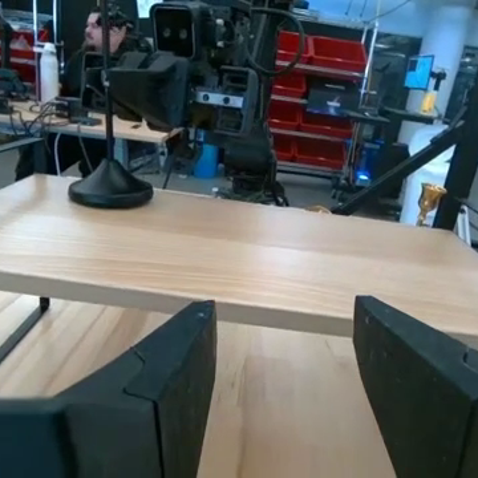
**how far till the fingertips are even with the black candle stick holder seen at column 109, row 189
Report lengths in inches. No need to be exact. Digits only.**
10

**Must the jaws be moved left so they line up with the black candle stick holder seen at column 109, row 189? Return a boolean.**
True

